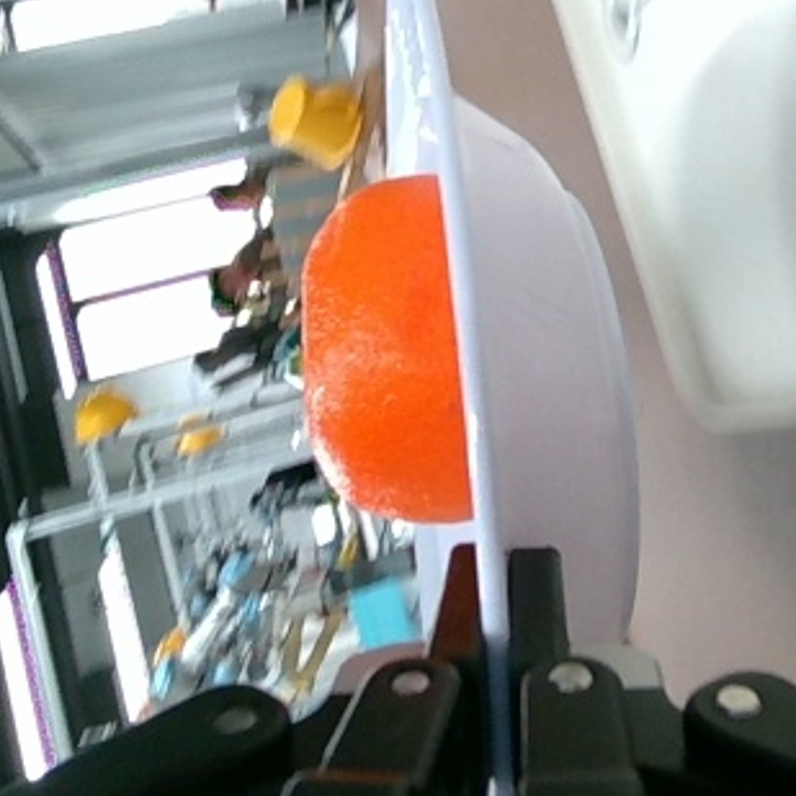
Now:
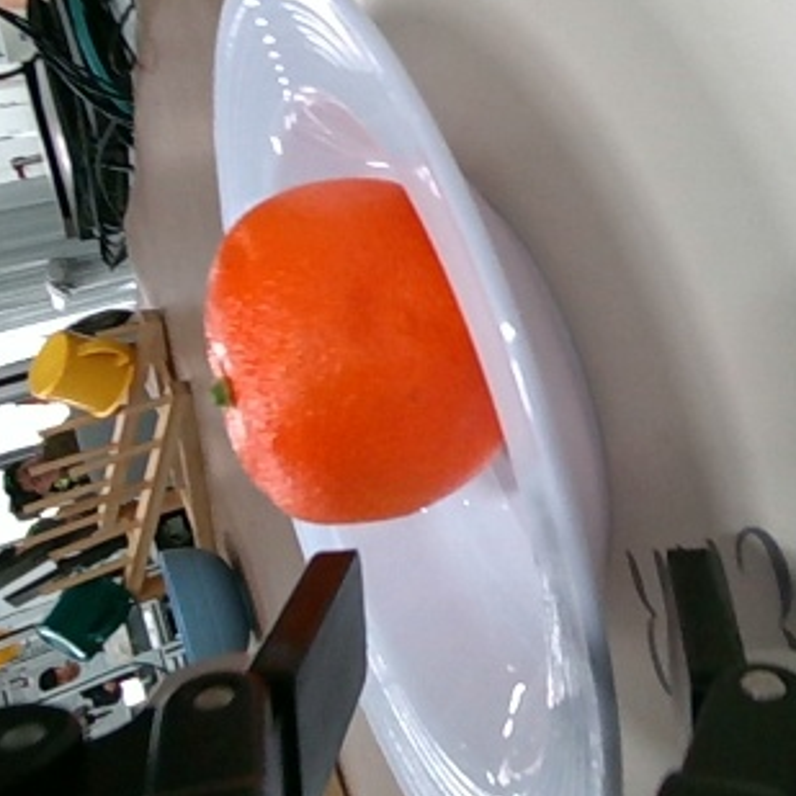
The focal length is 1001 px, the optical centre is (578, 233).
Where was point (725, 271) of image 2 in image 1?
out of view
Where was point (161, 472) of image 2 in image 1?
hidden
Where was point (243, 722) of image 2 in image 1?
on the gripper
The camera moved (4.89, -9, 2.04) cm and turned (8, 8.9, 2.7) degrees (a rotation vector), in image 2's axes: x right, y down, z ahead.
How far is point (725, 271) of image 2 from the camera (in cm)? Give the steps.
Same point in image 1: out of view, so can't triangulate
Depth ≈ 15.3 cm
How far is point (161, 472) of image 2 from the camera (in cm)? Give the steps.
Same point in image 1: hidden, so can't triangulate
Depth ≈ 93.5 cm
